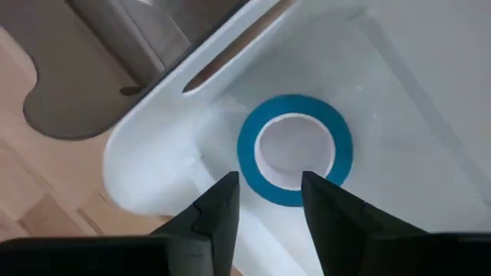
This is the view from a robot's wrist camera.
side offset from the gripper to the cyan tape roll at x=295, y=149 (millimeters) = right: 18
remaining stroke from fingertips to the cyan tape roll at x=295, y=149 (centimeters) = 4.3
